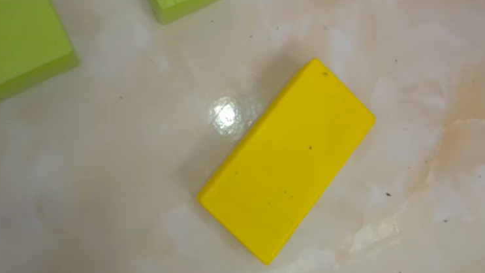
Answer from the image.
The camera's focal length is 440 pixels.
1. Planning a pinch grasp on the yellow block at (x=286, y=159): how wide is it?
3.1 cm
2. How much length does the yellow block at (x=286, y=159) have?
5.9 cm
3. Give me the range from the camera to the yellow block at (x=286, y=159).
14.2 cm
